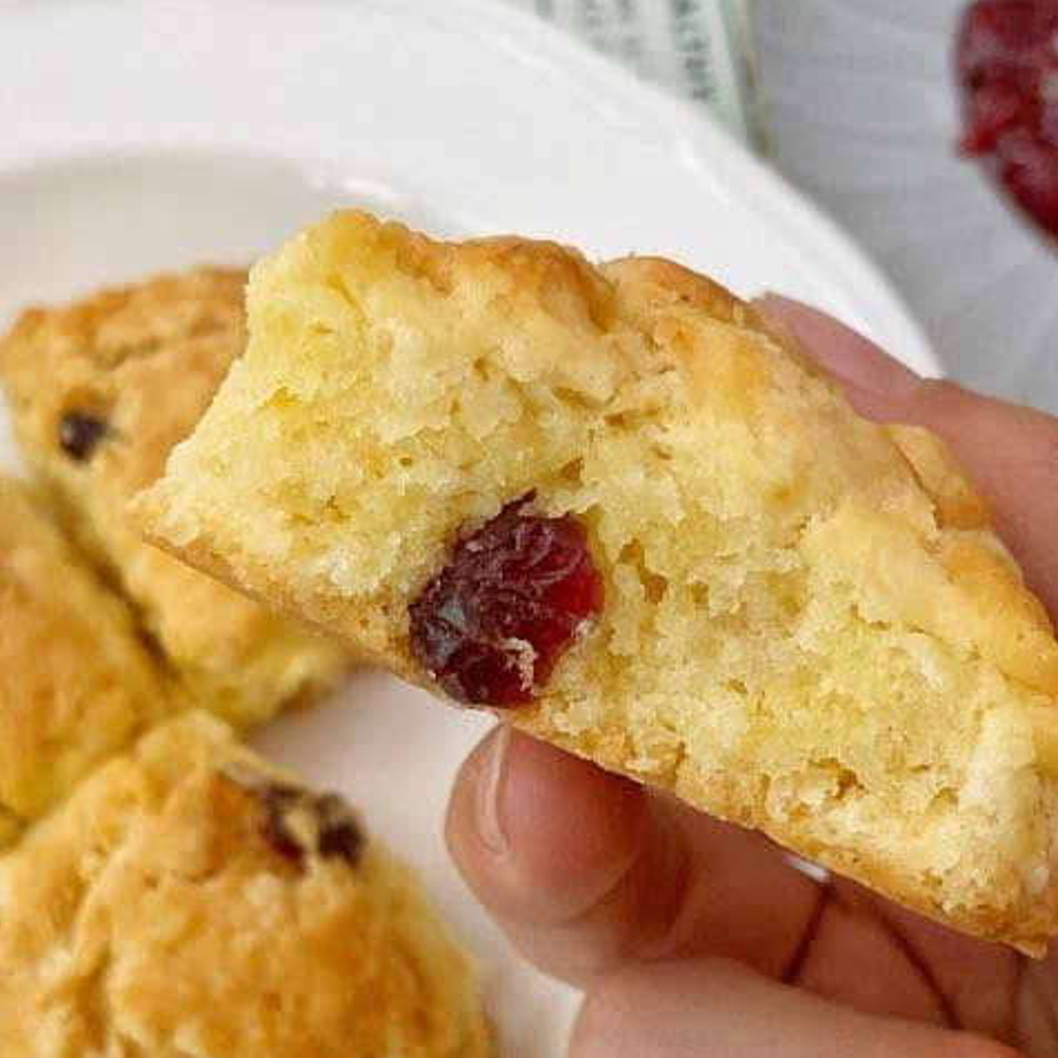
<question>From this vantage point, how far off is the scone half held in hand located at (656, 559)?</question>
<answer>around 212mm</answer>
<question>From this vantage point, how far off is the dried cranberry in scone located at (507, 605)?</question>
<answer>around 210mm</answer>
